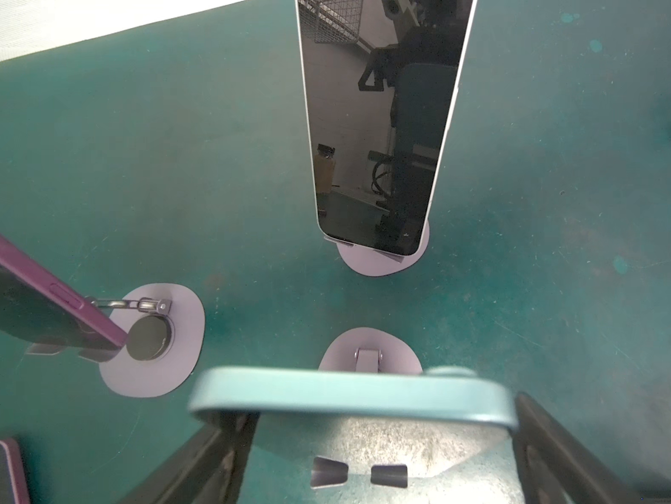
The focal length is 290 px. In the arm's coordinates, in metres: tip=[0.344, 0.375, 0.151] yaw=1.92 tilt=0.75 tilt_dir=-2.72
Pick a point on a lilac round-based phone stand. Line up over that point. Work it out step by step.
Lilac round-based phone stand: at (370, 349)
Going straight down, the gripper lands at: (390, 370)
Offset right in the picture: about -0.016 m
Offset up in the picture: about 0.014 m
Picture right, in the arm's axes = (cos(yaw), sin(yaw)) = (cos(1.92), sin(1.92)) = (-0.342, 0.940)
Picture up, in the arm's axes = (-sin(yaw), cos(yaw)) = (-0.940, -0.342)
Move = offset right * picture right + offset up * picture up = -0.016 * (-0.342, 0.940) + 0.014 * (-0.940, -0.342) = (-0.008, -0.020) m
Goal = tip + move = (0.344, 0.375) + (-0.008, -0.020) = (0.336, 0.355) m
Distance to move = sqrt((-0.008)^2 + (-0.020)^2) = 0.022 m
Lined up already (within 0.02 m)? 0.022 >= 0.02, so no
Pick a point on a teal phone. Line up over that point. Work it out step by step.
Teal phone: at (353, 394)
Going straight down, the gripper lands at: (390, 370)
Offset right in the picture: about -0.002 m
Offset up in the picture: about 0.011 m (measured parallel to the ground, though from here the point appears below the landing spot)
Picture right, in the arm's axes = (cos(yaw), sin(yaw)) = (cos(1.92), sin(1.92)) = (-0.342, 0.940)
Picture up, in the arm's axes = (-sin(yaw), cos(yaw)) = (-0.940, -0.342)
Move = offset right * picture right + offset up * picture up = -0.002 * (-0.342, 0.940) + 0.011 * (-0.940, -0.342) = (-0.010, -0.006) m
Goal = tip + move = (0.344, 0.375) + (-0.010, -0.006) = (0.334, 0.369) m
Distance to move = sqrt((-0.010)^2 + (-0.006)^2) = 0.012 m
Lined up already (within 0.02 m)? 0.012 < 0.02, so yes
